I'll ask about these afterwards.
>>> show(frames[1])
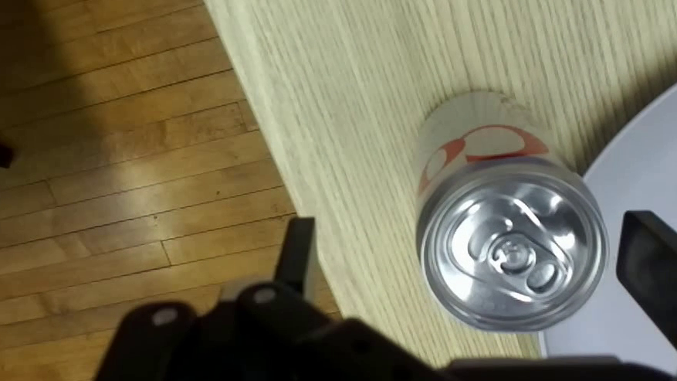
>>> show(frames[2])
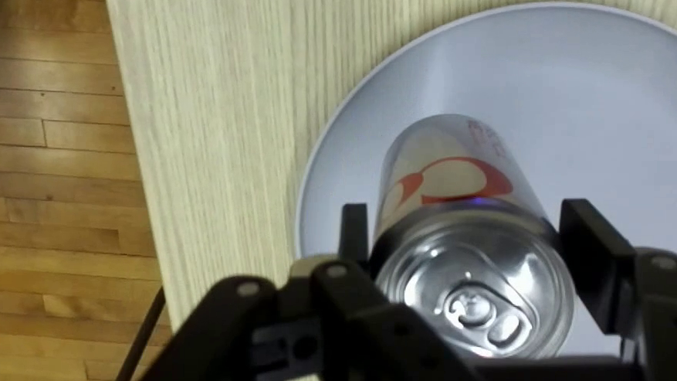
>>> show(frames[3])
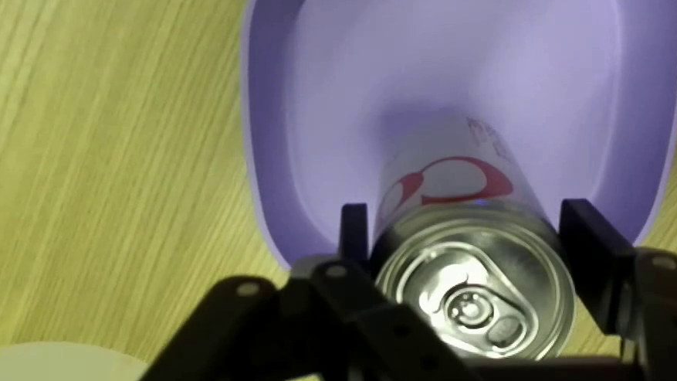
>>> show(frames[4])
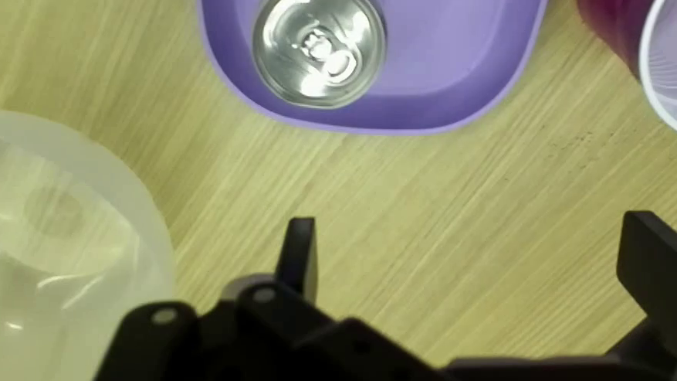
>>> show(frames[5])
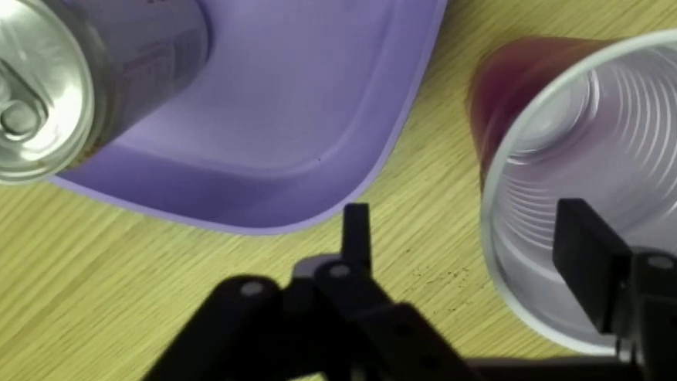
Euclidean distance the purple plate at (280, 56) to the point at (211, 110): 1.6 inches
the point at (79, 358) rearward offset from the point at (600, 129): 3.1 inches
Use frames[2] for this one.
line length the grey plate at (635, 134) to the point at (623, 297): 7.7 inches
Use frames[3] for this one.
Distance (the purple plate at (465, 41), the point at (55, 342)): 9.3 inches
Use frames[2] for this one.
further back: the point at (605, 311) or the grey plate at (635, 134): The grey plate at (635, 134)
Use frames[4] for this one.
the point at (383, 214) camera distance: 15.3 inches
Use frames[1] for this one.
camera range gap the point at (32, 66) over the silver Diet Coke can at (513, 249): 37.2 inches
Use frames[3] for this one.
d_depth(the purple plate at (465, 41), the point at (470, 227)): 4.3 inches
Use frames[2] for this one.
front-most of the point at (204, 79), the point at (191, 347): The point at (191, 347)
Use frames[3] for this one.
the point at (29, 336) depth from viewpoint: 11.9 inches
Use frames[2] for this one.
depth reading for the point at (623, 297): 5.1 inches
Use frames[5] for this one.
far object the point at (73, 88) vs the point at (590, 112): The point at (590, 112)
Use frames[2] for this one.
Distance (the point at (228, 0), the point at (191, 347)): 8.8 inches
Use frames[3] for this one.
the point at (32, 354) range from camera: 10.0 inches
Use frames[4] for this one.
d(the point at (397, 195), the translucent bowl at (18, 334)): 10.6 inches
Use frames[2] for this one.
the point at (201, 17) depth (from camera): 11.4 inches
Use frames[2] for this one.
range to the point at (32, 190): 49.1 inches
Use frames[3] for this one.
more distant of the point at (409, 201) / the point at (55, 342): The point at (55, 342)
